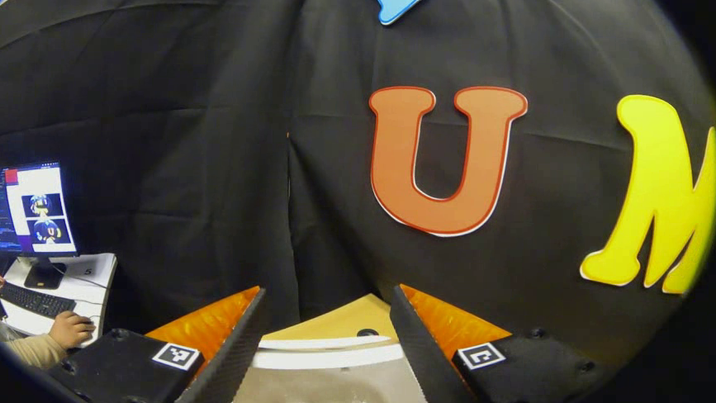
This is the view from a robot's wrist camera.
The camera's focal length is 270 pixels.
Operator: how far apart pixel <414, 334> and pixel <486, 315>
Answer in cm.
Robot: 41.0
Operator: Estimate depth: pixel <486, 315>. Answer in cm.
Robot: 41.3
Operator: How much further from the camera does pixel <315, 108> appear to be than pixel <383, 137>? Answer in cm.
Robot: 10.4
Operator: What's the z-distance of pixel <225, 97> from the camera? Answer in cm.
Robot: 57.5
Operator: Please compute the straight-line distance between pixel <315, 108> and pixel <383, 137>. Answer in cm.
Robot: 22.1
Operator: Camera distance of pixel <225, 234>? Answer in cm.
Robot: 70.5
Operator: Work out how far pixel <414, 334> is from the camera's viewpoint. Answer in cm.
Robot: 11.0
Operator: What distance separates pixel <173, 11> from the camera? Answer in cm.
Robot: 39.3
